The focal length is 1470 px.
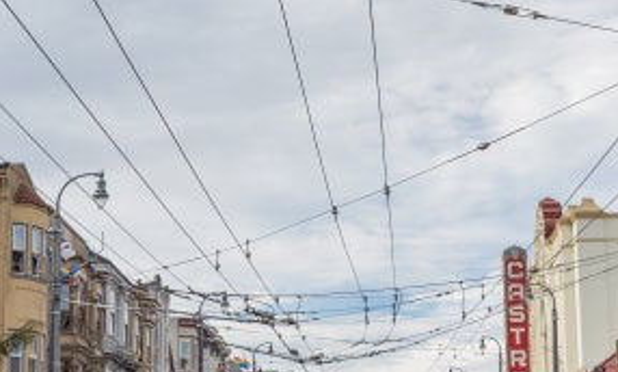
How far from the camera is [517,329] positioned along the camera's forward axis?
237 feet

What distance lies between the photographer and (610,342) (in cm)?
7819

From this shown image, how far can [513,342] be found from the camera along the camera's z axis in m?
71.8

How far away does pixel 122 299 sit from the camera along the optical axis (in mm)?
71723

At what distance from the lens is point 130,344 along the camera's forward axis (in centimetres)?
7346

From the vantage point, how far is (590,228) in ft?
253

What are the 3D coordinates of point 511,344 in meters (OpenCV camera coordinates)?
(9.95, 7.82, 71.65)

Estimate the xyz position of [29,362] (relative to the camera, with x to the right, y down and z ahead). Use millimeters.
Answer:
(-9853, 6210, 51825)

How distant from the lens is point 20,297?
5231 cm

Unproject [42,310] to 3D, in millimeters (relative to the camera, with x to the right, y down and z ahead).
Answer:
(-9633, 4497, 53227)

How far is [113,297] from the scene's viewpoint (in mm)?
70115

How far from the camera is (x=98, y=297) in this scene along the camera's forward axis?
6619cm
